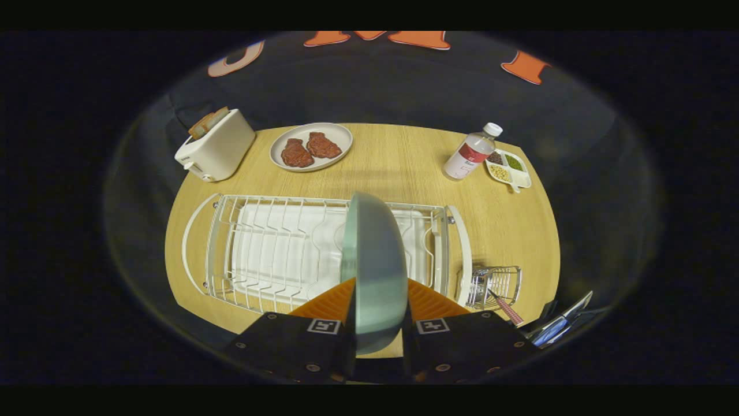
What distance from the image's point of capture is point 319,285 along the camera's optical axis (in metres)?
0.294

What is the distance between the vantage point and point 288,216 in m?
0.334

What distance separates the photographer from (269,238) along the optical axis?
316 mm

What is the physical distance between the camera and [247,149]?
397 millimetres

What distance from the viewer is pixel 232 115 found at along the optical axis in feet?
0.946

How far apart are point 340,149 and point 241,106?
1.300 feet

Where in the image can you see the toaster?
(216, 147)

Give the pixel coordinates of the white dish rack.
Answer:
(277, 248)

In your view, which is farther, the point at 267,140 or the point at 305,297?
the point at 267,140

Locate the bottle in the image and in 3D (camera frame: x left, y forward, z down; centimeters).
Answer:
[470,153], at (-17.4, 29.4, -12.9)

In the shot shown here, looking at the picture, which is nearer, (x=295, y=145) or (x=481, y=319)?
(x=481, y=319)

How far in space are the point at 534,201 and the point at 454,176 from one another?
0.926 ft

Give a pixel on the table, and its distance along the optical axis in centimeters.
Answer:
(404,167), 40.1 centimeters

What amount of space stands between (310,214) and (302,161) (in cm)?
14.2

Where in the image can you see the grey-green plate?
(374, 260)

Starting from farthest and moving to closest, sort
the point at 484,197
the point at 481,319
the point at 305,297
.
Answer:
the point at 484,197 > the point at 305,297 > the point at 481,319

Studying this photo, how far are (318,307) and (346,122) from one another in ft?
1.768

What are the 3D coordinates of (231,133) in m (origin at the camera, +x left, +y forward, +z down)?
(0.339, 0.311, -0.222)

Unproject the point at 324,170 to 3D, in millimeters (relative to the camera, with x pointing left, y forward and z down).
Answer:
(107, 386, -112)

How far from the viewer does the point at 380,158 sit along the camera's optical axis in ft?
1.336

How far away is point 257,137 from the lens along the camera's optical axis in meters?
0.421

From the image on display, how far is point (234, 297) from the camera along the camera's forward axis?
263 millimetres

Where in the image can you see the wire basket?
[495,284]
